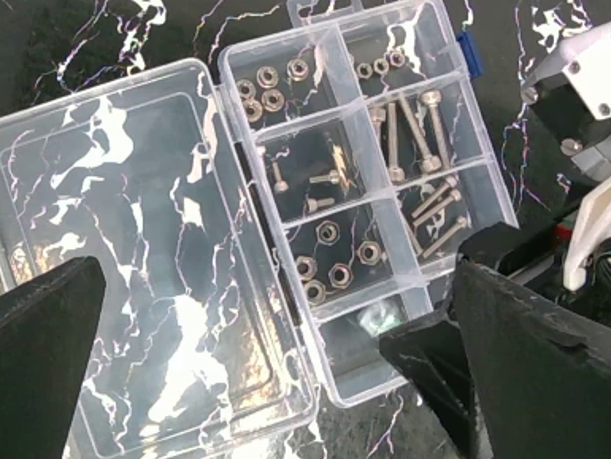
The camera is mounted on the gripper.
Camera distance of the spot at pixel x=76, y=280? 13.0 centimetres
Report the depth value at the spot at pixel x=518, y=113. 39.8 centimetres
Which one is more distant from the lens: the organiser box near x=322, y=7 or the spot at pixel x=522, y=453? the organiser box near x=322, y=7
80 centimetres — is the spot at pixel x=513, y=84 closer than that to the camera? yes
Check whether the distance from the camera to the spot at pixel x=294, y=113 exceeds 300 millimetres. yes
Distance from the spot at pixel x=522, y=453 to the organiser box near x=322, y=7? 31.1 centimetres
